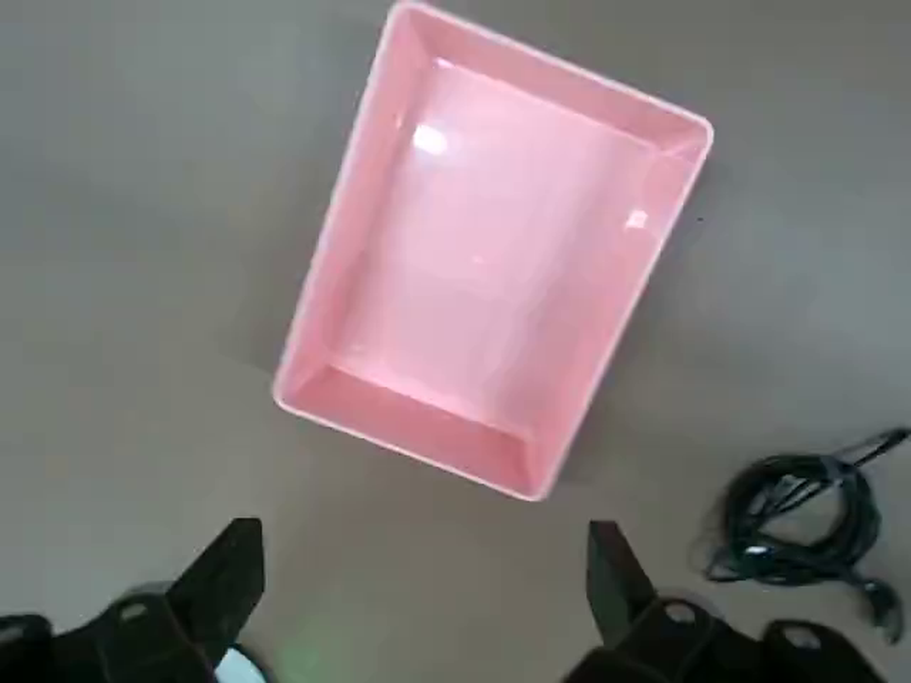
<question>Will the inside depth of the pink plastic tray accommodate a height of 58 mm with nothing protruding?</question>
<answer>yes</answer>
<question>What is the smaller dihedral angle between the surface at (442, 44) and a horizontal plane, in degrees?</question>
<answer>85 deg</answer>
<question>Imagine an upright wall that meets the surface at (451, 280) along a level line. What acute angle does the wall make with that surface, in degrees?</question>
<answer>89 deg</answer>
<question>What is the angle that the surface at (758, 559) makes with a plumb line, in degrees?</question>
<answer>87 deg</answer>
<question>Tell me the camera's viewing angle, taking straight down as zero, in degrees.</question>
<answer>15 deg</answer>
